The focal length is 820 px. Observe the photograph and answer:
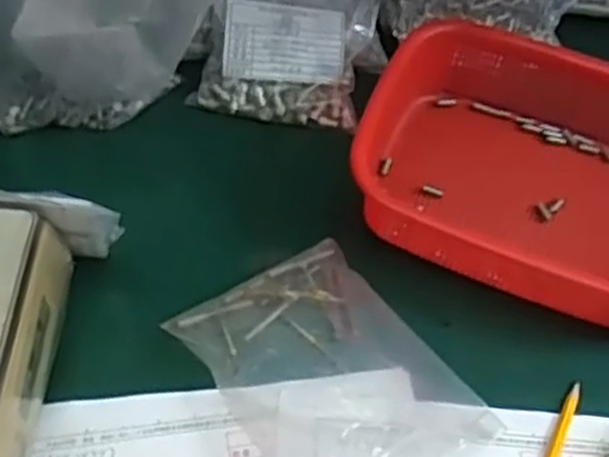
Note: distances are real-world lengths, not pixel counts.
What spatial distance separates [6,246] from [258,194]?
0.768 feet

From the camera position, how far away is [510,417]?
556 mm

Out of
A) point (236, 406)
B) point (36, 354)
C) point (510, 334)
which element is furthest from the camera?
point (510, 334)

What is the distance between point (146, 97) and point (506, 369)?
0.349 m

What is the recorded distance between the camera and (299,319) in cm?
57.9

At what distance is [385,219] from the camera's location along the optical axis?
607 millimetres

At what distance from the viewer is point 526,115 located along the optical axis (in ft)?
2.269

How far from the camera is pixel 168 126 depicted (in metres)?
0.671

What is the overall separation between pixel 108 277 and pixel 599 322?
0.356m

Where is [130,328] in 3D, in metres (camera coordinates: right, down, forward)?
(-0.124, 0.071, 0.580)

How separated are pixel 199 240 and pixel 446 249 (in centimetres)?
18.7

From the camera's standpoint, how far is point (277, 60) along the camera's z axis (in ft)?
2.186

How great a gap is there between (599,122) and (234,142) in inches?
11.63

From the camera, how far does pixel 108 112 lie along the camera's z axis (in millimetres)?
651

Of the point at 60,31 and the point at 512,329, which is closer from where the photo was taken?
the point at 60,31

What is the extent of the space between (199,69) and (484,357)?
327 millimetres

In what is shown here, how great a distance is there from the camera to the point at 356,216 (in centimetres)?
64.9

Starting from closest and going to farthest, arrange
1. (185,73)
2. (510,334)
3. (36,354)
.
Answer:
1. (36,354)
2. (510,334)
3. (185,73)

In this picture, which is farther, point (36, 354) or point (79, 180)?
point (79, 180)

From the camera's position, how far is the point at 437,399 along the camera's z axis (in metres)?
0.541

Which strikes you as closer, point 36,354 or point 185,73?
point 36,354

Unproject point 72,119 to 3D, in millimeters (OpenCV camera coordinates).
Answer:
(-184, -87, 648)

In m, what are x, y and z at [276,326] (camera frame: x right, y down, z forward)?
(-0.020, 0.069, 0.577)
